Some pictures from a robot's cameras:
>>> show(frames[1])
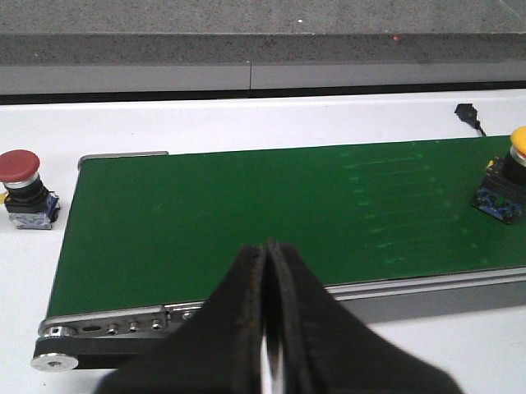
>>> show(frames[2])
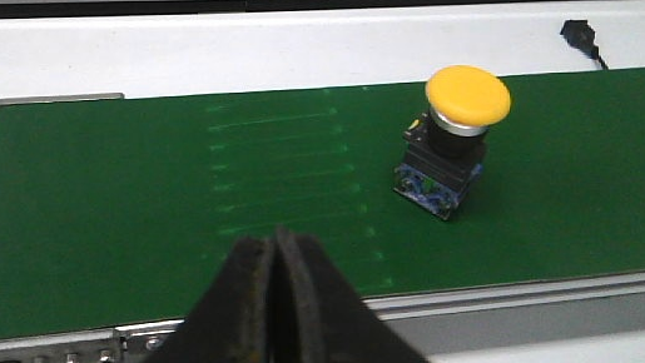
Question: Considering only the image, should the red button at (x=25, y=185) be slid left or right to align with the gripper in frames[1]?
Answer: right

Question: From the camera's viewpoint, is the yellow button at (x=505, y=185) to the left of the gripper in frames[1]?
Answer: no

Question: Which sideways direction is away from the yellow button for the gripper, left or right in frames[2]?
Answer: left

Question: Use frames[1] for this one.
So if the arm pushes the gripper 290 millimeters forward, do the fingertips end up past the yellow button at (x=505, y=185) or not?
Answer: yes

